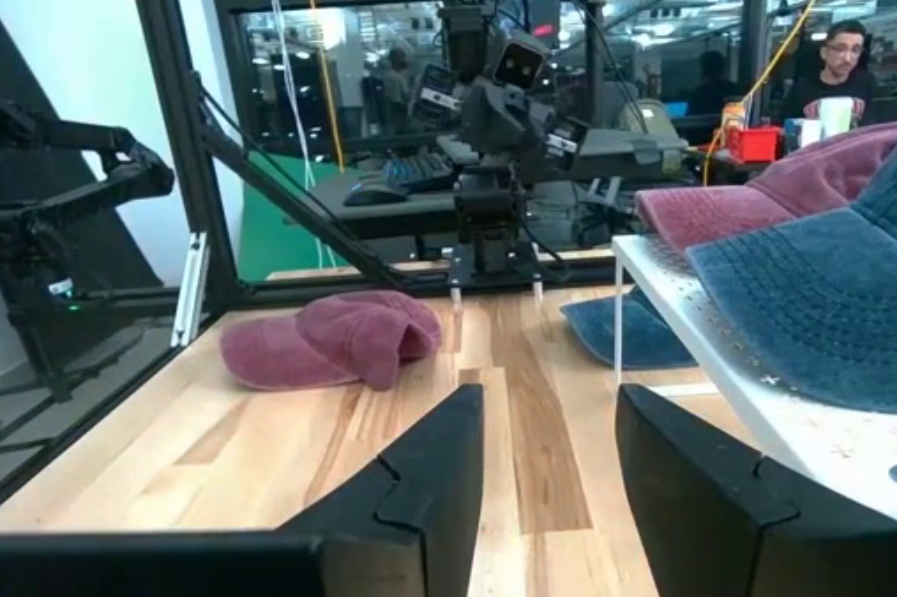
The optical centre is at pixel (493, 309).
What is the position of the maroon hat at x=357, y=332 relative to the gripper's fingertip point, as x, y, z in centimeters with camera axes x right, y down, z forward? (-14.6, 0.2, 42.1)
